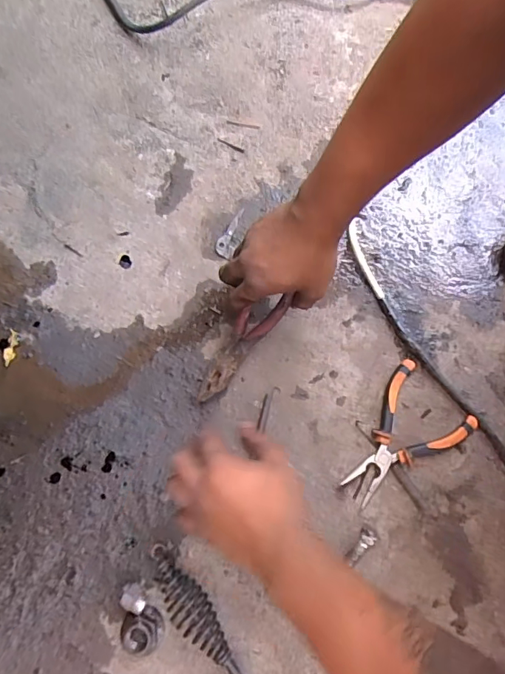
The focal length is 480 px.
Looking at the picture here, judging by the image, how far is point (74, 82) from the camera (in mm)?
604

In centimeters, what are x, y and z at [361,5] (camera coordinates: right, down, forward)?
(14.7, -44.8, 59.3)

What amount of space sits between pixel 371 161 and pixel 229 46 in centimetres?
38.5

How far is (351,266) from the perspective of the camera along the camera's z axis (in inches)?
20.98

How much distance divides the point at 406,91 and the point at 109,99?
450mm

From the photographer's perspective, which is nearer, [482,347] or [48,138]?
[482,347]

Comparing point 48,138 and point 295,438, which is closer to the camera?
point 295,438

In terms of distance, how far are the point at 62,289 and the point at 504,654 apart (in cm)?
58.3

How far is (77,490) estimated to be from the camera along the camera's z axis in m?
0.521

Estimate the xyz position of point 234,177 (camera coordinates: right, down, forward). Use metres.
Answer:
(-0.021, -0.196, 0.567)

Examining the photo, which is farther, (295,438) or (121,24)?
(121,24)

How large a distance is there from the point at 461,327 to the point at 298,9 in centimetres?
47.3

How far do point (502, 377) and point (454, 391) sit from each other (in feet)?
0.175

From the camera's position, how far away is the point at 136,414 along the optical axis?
529mm

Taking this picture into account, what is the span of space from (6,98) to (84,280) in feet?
0.893

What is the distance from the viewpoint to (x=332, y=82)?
0.577 metres

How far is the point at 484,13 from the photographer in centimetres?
23.8

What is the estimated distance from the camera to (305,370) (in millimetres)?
522

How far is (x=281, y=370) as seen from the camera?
524mm

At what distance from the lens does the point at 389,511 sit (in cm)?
49.2

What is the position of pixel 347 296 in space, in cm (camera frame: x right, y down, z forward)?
(10.8, -4.7, 52.9)
